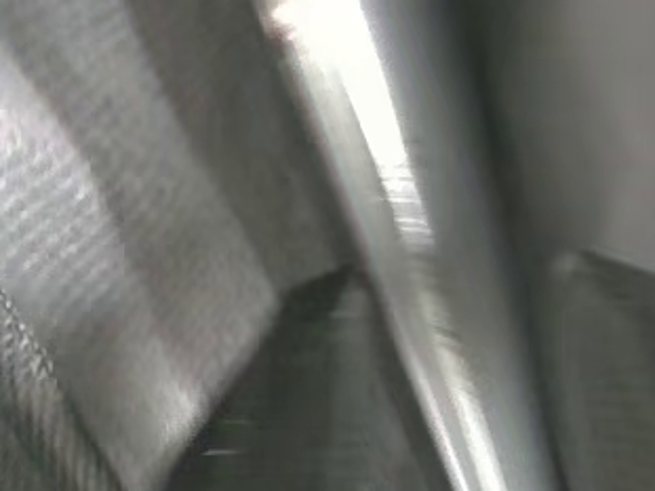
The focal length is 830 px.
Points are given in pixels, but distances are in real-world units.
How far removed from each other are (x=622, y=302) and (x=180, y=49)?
5.4 cm

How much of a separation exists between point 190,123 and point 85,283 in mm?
21

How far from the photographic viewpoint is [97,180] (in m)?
0.090

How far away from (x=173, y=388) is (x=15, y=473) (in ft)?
0.063

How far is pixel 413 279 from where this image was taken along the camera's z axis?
100mm

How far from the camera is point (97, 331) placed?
94mm

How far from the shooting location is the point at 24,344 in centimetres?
9.0

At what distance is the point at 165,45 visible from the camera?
8.9 cm

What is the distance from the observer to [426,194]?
0.097 meters

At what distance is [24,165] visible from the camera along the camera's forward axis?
0.085 m

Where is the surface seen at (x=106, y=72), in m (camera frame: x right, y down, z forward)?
(-0.023, -0.018, 0.087)

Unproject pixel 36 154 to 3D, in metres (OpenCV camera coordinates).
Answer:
(-0.029, -0.009, 0.086)

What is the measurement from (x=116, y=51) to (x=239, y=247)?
0.027 m

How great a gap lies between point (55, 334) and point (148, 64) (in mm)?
30

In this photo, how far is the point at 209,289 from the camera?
101 millimetres

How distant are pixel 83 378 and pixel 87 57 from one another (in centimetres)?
3.5

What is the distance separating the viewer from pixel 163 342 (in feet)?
0.325

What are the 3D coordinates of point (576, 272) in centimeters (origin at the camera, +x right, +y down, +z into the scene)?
(2.9, 0.3, 9.4)
